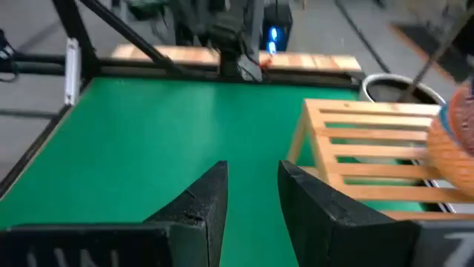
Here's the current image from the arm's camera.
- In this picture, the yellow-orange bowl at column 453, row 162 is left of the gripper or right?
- Right.
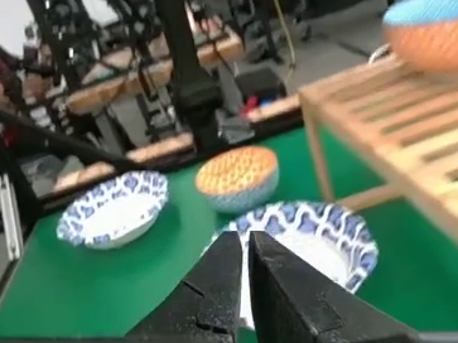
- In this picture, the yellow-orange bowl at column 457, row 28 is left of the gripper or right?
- Right.
